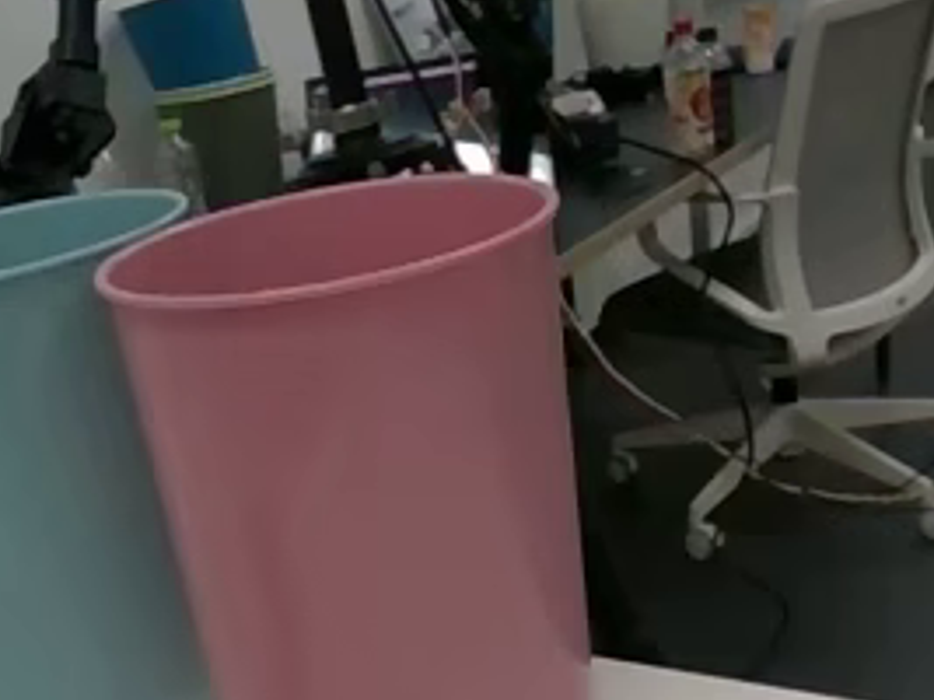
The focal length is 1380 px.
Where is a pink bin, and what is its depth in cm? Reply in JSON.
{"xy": [365, 460], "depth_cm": 44.0}
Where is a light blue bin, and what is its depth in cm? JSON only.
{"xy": [5, 414], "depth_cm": 54.8}
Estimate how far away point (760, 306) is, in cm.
235.5
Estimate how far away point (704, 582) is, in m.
2.429
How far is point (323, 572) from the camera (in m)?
0.461
